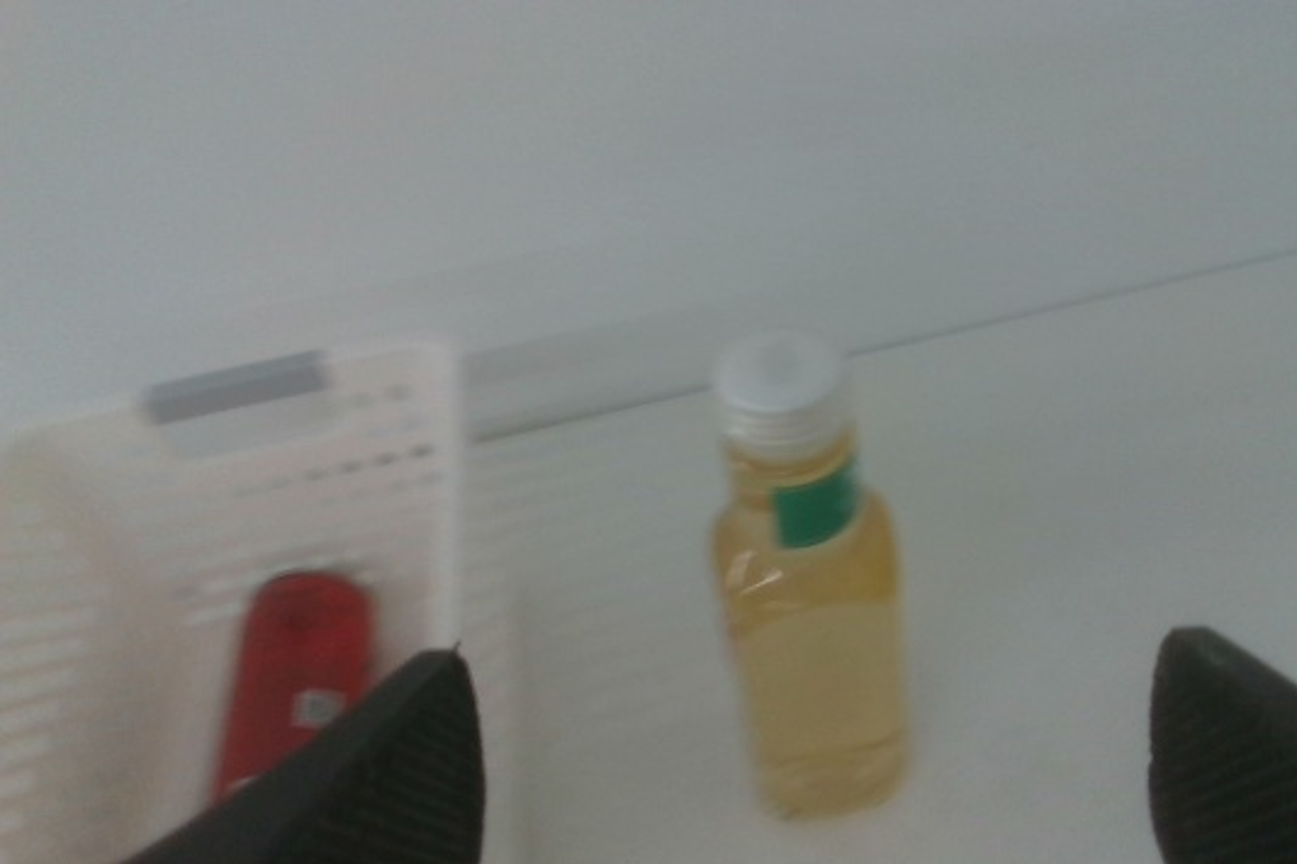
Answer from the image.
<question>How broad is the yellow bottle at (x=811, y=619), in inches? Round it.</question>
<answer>2 inches</answer>
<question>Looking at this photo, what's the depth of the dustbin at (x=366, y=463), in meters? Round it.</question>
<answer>0.48 meters</answer>
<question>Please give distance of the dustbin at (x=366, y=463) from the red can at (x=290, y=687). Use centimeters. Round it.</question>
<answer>10 centimeters</answer>
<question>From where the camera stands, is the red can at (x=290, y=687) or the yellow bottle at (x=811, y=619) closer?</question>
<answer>the yellow bottle</answer>
